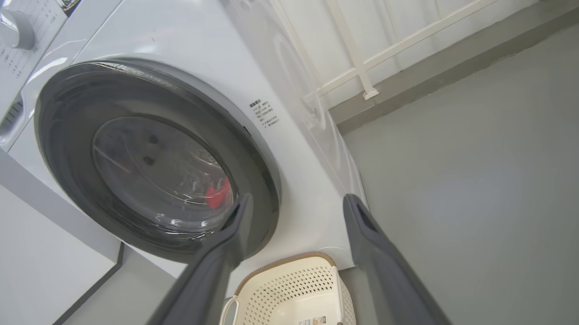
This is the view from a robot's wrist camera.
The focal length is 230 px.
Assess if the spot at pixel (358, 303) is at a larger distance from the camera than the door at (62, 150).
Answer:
Yep.
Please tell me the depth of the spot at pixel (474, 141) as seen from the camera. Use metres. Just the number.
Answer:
0.711
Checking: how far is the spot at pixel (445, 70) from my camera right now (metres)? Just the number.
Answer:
1.031
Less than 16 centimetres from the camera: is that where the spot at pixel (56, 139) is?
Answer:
Nope.
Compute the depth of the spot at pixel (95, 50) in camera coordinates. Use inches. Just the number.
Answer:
13.7
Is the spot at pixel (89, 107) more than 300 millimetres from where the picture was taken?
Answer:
Yep.
